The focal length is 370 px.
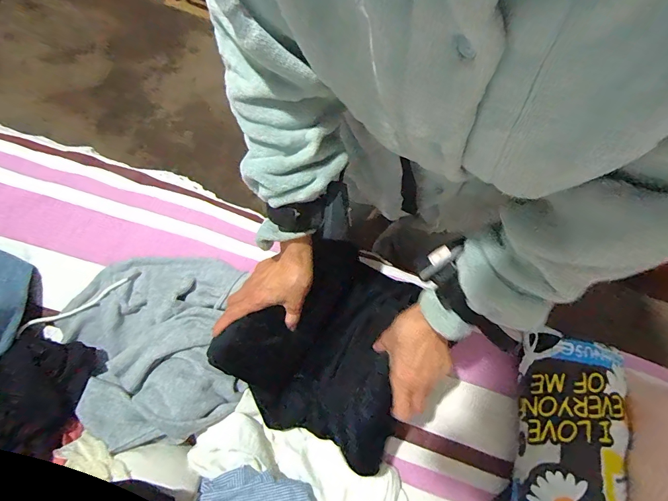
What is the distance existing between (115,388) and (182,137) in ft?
3.418

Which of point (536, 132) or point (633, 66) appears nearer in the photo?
point (633, 66)

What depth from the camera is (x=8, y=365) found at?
0.467 metres

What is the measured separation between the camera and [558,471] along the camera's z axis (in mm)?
440

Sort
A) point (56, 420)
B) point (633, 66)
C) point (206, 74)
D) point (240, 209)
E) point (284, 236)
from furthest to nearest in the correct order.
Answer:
1. point (206, 74)
2. point (240, 209)
3. point (56, 420)
4. point (284, 236)
5. point (633, 66)

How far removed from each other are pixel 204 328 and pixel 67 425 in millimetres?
203

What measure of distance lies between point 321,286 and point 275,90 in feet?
0.966

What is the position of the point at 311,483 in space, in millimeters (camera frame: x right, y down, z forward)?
(-30, 316, 506)

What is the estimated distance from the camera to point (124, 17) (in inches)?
64.51

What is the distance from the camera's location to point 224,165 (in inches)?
53.32

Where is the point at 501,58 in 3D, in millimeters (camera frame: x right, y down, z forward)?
(81, -93, 180)

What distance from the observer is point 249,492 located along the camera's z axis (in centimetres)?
46.4

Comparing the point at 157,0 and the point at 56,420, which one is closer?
the point at 56,420

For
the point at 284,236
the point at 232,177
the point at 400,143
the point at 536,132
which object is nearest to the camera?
the point at 536,132

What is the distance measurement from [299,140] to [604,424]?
0.491 metres

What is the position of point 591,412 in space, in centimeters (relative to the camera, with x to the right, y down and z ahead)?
(31.5, 19.9, 45.7)

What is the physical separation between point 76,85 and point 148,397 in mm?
1528

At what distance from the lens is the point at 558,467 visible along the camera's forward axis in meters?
0.442

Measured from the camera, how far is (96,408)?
0.481 meters

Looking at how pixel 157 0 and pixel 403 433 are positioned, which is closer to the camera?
pixel 403 433

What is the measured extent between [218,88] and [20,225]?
1.124 meters

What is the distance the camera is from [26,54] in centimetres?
138.5

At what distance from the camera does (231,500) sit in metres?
0.456
